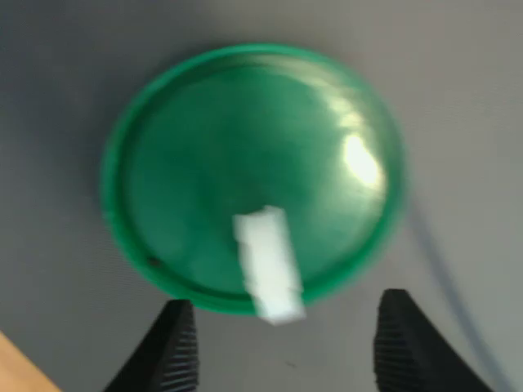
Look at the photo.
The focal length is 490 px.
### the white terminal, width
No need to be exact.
18 millimetres

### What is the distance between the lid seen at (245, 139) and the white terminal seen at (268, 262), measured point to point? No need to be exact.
40 millimetres

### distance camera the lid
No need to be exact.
147 millimetres

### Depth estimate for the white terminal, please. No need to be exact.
157 millimetres

